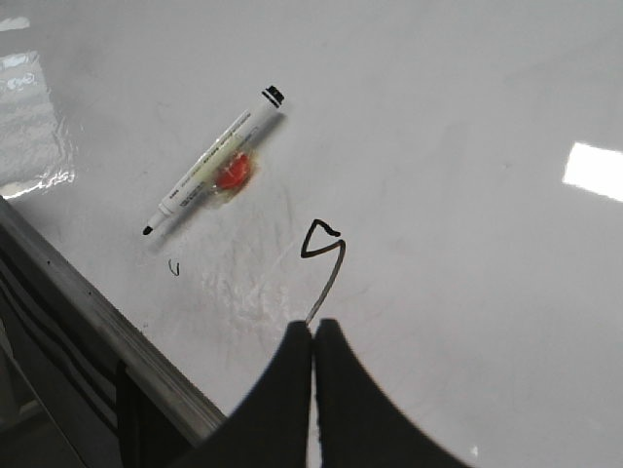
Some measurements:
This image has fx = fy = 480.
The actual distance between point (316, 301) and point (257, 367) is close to 5.3 cm.
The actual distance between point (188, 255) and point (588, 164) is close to 25.7 cm.
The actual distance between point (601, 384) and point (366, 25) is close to 26.9 cm.
